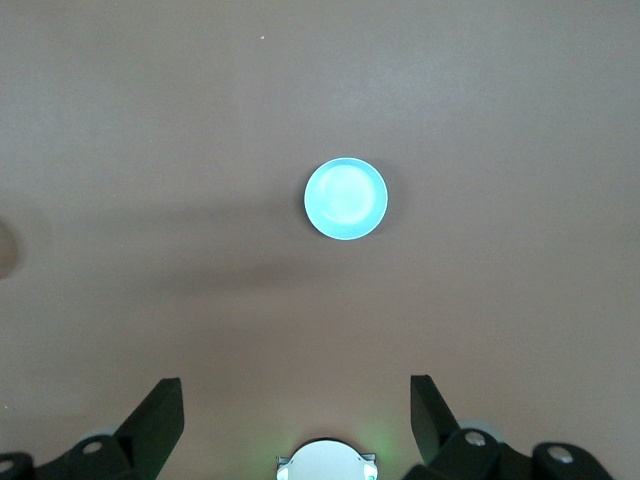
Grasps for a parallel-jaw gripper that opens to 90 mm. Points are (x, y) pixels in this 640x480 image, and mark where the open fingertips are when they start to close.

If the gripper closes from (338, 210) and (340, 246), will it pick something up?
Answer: Yes

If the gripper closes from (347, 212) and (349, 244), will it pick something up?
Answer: Yes

